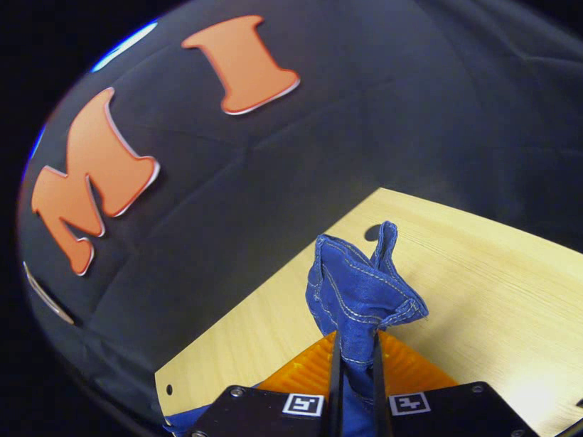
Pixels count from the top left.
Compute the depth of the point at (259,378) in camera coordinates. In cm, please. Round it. around 30 cm
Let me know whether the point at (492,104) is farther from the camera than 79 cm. no
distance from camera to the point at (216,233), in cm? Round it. around 45 cm
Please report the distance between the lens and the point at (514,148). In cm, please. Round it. around 35 cm
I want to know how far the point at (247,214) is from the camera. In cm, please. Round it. around 46 cm
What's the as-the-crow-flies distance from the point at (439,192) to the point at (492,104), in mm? around 335 mm
